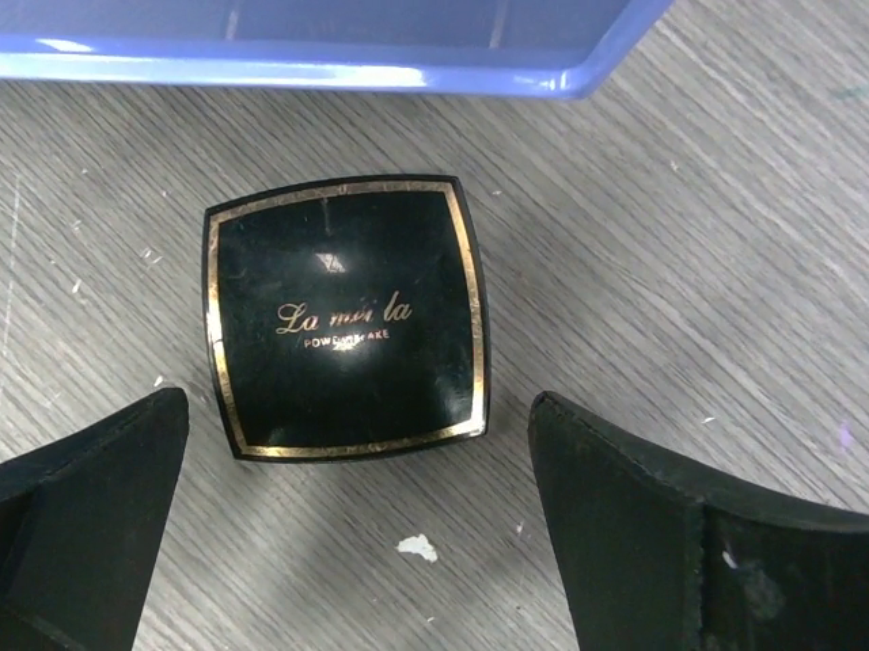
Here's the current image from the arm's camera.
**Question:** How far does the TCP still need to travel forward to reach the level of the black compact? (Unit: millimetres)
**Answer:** 10 mm

